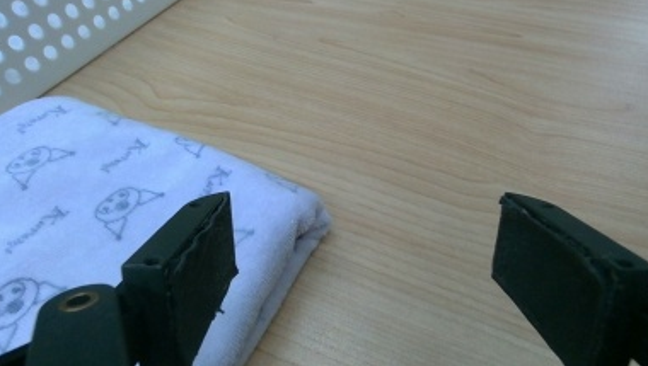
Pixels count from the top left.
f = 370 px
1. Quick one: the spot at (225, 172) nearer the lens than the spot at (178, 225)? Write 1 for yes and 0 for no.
0
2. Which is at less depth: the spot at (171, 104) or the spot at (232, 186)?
the spot at (232, 186)
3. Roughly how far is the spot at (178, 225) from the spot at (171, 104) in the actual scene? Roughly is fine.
~20 centimetres
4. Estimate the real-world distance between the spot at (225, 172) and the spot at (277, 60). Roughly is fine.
~14 centimetres
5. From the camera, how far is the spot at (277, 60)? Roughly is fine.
~28 centimetres
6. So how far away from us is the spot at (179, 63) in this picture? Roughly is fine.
~28 centimetres
